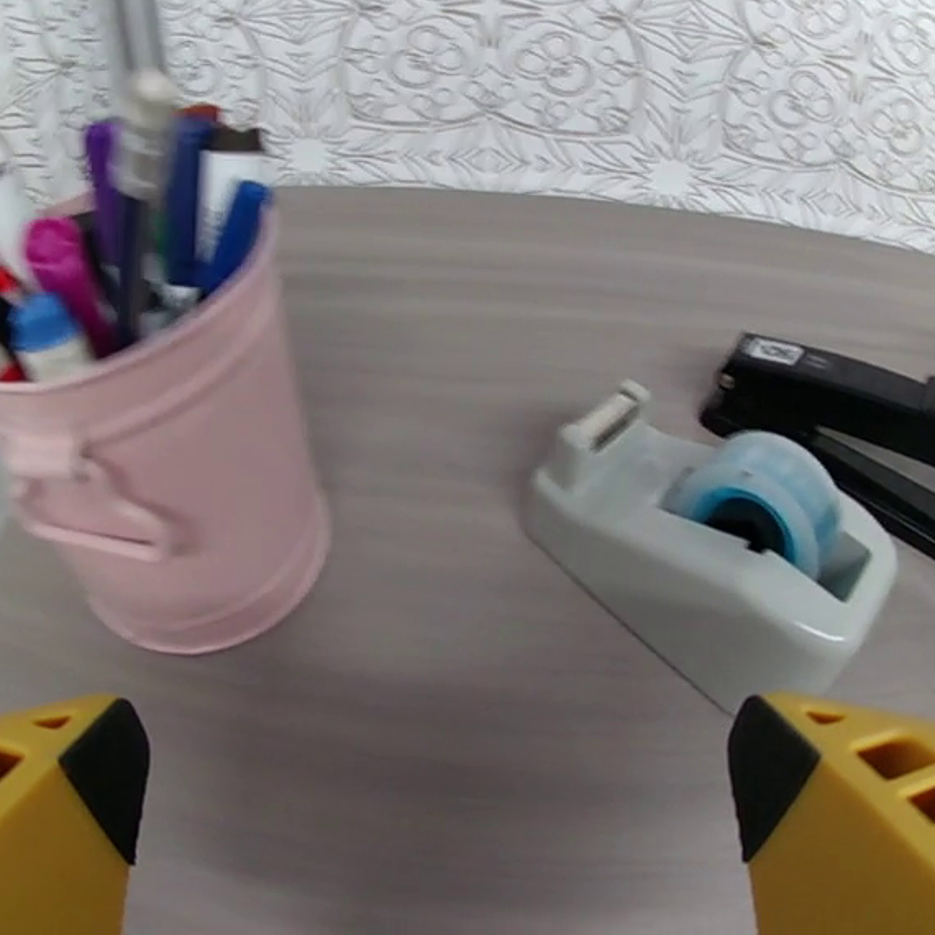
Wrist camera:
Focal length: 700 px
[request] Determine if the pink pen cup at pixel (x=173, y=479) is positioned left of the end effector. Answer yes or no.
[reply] yes
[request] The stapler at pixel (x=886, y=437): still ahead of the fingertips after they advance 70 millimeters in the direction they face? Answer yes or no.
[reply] yes
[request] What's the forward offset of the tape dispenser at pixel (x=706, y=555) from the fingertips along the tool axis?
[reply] 7.7 centimeters
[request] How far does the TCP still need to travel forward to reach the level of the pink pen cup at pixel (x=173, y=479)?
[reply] 6.8 centimeters
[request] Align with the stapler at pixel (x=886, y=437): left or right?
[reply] right
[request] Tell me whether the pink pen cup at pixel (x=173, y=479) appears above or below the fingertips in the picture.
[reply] above
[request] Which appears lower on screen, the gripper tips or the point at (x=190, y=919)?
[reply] the point at (x=190, y=919)
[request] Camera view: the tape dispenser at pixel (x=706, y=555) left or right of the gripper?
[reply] right
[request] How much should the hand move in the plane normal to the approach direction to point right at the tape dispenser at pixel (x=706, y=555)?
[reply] right: 7.5 centimeters; down: 2.6 centimeters
